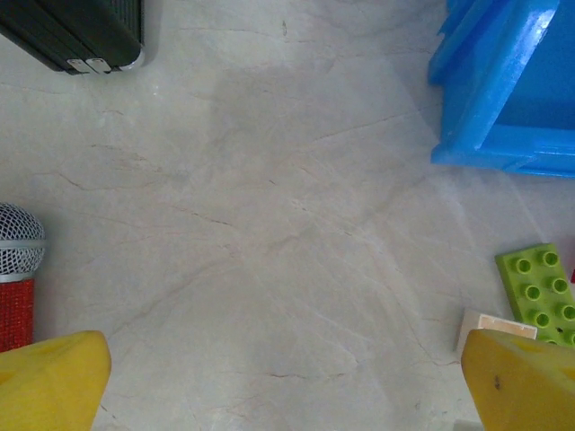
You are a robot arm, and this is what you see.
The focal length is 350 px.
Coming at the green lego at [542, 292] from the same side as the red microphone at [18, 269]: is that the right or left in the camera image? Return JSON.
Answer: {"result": "left"}
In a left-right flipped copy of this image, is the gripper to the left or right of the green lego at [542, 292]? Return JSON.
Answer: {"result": "right"}
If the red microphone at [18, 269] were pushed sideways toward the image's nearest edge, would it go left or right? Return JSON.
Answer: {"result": "left"}
